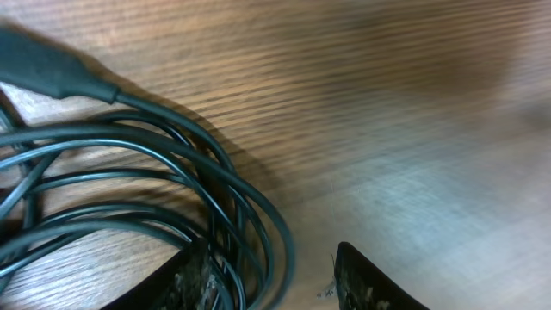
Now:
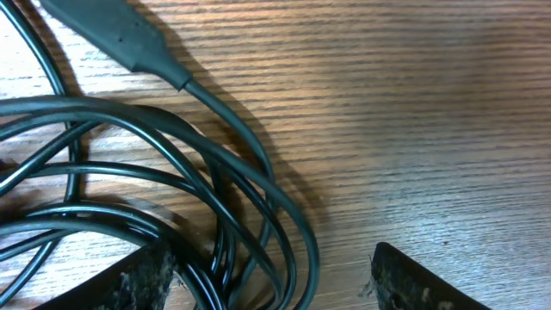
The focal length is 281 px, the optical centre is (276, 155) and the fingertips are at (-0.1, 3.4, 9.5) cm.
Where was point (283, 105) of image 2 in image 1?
[204, 106]
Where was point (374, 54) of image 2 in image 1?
[277, 48]
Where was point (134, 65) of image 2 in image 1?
[60, 93]
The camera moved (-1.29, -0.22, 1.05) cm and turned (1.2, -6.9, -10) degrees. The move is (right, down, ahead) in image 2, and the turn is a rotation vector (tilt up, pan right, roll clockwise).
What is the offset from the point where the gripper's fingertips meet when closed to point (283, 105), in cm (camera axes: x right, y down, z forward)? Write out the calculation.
In image 1: (204, 106)
Lens distortion: small
With the camera's turn undone = (204, 106) rotated by (-1.2, 6.9, 10) degrees = (248, 104)
Parallax in x = 248 − 283 = -35 px
Pixels from centre = 248 − 276 = -28 px
Depth = (focal length × move right − pixels from centre × move ahead) / parallax = (281 × (-1.29) − (-28) × 1.05) / (-35) = (-362.49 − (-29.4)) / (-35) = -333.09 / (-35) = 9.5 cm
Right of the camera = (x − centre x) × depth / focal length = (283 − 276) × 9.5 / 281 = 0.2 cm
Down from the camera = (y − centre y) × depth / focal length = (105 − 155) × 9.5 / 281 = -1.7 cm
Offset = (right, down, depth) − fingertips = (0.2, -1.7, 9.5) − (-0.1, 3.4, 9.5) = (0.3, -5.1, 0.0) cm
Between the fingers? no
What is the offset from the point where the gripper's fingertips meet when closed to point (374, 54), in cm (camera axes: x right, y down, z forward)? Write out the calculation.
In image 1: (277, 48)
Lens distortion: small
With the camera's turn undone = (277, 48) rotated by (-1.2, 6.9, 10) degrees = (329, 58)
Parallax in x = 329 − 374 = -45 px
Pixels from centre = 329 − 276 = 53 px
Depth = (focal length × move right − pixels from centre × move ahead) / parallax = (281 × (-1.29) − 53 × 1.05) / (-45) = (-362.49 − 55.65) / (-45) = -418.14 / (-45) = 9.3 cm
Right of the camera = (x − centre x) × depth / focal length = (374 − 276) × 9.3 / 281 = 3.2 cm
Down from the camera = (y − centre y) × depth / focal length = (54 − 155) × 9.3 / 281 = -3.3 cm
Offset = (right, down, depth) − fingertips = (3.2, -3.3, 9.3) − (-0.1, 3.4, 9.5) = (3.3, -6.7, -0.2) cm
Between the fingers? no
